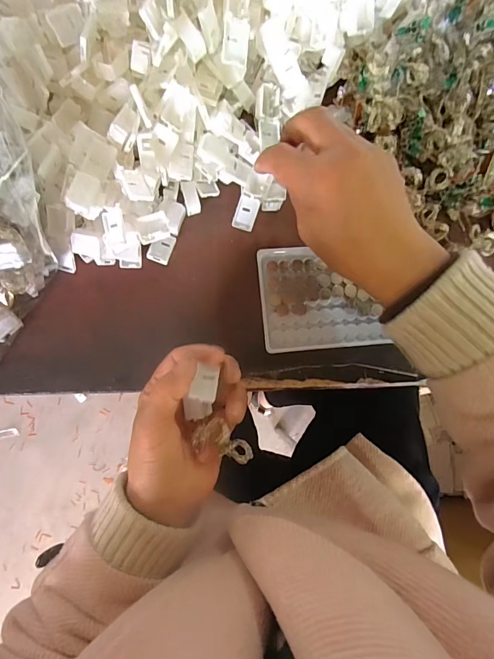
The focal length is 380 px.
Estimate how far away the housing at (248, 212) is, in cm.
33.8
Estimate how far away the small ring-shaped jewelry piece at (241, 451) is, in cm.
29.2
